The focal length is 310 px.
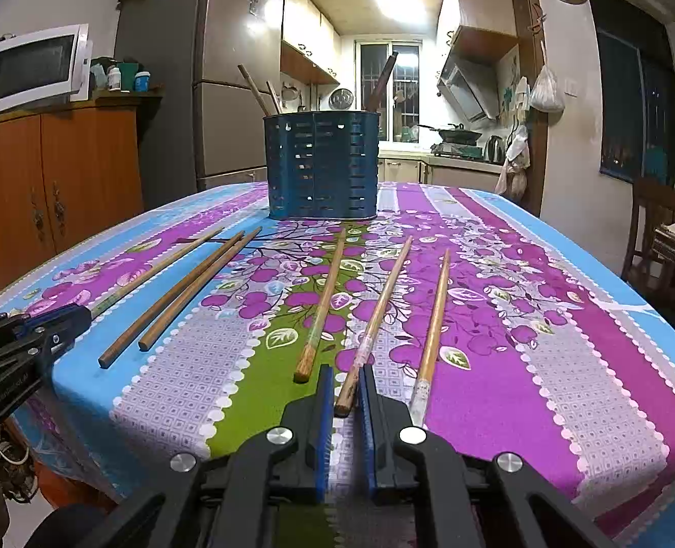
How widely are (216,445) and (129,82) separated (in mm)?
1226

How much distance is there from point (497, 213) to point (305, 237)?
35.8 centimetres

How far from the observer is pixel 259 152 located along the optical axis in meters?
1.262

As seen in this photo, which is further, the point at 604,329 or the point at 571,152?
the point at 571,152

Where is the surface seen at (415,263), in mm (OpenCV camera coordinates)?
(66, -9, 261)

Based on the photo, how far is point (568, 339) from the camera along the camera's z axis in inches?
6.00

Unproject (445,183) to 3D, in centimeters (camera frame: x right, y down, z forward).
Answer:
(61.7, -53.6, 168.5)

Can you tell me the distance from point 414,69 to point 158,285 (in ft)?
13.041

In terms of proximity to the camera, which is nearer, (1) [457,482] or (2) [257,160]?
(1) [457,482]

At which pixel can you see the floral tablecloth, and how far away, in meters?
(522, 322), 0.174 meters

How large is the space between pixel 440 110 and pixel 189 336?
147.26 inches

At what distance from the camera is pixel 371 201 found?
398 mm

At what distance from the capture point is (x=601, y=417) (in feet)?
0.308

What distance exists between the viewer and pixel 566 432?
9.3cm

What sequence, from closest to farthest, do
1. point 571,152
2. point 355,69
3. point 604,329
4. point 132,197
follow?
1. point 604,329
2. point 132,197
3. point 571,152
4. point 355,69

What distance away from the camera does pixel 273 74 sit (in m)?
1.247

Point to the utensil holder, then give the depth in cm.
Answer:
(322,164), 37.3 cm

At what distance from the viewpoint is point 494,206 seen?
54.5 cm

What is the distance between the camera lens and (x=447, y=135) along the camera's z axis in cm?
217.6
